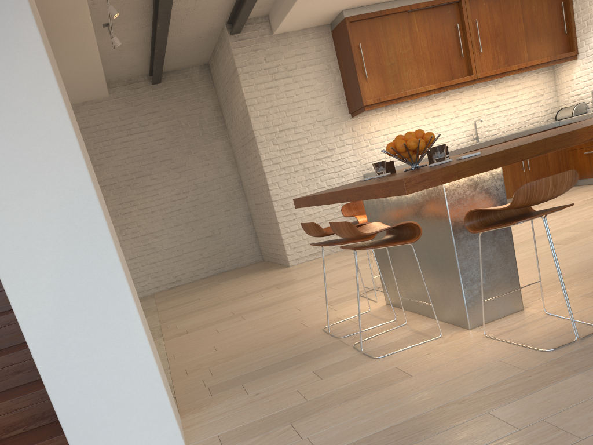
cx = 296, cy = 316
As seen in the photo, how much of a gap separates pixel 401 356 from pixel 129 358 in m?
1.40

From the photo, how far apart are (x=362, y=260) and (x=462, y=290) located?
3.11 metres

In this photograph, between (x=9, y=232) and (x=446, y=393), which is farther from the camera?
(x=446, y=393)

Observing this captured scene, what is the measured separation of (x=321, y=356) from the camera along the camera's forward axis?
3067 mm

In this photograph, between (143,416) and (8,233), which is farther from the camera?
(143,416)

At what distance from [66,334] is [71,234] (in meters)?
0.41

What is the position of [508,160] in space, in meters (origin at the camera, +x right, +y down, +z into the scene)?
(0.98, -0.73, 2.34)

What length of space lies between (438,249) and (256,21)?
4.74 m

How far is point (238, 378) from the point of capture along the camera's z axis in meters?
3.07

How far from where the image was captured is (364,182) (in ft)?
10.0

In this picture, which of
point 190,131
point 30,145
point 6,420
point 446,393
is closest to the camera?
point 30,145

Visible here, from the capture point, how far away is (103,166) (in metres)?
7.31

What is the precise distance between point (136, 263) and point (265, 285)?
2.75m

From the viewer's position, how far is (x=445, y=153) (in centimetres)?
270

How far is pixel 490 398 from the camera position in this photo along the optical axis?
6.71 ft

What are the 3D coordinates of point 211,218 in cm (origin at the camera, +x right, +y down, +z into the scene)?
(-132, -153, 788)

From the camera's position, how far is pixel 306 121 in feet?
21.3

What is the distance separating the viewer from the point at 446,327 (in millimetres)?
2982

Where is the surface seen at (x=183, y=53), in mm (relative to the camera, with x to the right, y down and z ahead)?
(-1509, -3512, 6728)

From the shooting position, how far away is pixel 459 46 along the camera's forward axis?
6547 millimetres

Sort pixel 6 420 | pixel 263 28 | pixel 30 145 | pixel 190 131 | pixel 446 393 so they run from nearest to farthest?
pixel 30 145 → pixel 446 393 → pixel 6 420 → pixel 263 28 → pixel 190 131

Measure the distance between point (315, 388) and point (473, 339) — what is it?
88cm

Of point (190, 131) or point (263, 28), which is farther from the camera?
point (190, 131)
